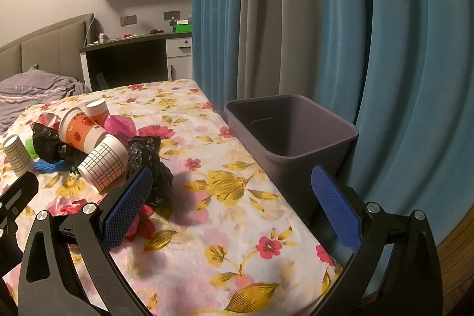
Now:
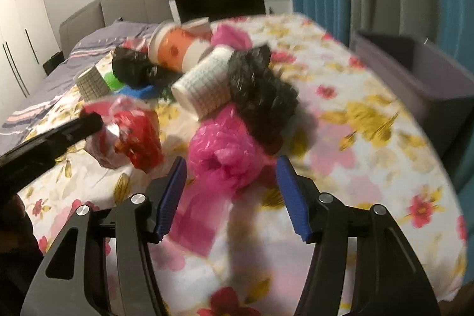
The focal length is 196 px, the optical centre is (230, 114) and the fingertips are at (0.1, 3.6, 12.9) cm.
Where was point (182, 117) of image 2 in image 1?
[87, 188]
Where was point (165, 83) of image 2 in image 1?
[72, 161]
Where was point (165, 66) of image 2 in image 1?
[72, 146]
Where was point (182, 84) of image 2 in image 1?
[84, 167]
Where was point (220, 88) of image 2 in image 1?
[111, 169]
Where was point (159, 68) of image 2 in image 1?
[67, 146]
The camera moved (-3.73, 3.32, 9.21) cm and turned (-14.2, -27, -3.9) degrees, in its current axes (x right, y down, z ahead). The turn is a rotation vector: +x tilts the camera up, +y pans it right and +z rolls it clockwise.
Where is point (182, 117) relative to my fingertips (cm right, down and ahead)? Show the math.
Same point in image 1: (87, 188)
Lens distortion: too large to triangulate
Estimated depth ~ 24.5 cm
Right of the camera = (x - centre x) * depth / focal length = (182 - 230) * 24.5 / 196 = -6.0 cm
Down from the camera = (y - centre y) * depth / focal length = (117 - 114) * 24.5 / 196 = 0.4 cm
Offset = (right, down, depth) - fingertips = (-6.0, 0.4, 24.5) - (0.1, 3.6, 12.9) = (-6.1, -3.2, 11.6) cm
Would closing now pinch that exact spot? no
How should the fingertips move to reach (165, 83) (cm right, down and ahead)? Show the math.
Same point in image 1: (72, 161)
Lens distortion: too large to triangulate
Estimated depth ~ 27.2 cm
Right of the camera ~ -9.4 cm
Down from the camera ~ -4.4 cm
Offset = (right, down, depth) - fingertips = (-9.4, -4.4, 27.2) - (0.1, 3.6, 12.9) = (-9.5, -8.0, 14.3) cm
Would closing now pinch that exact spot? no
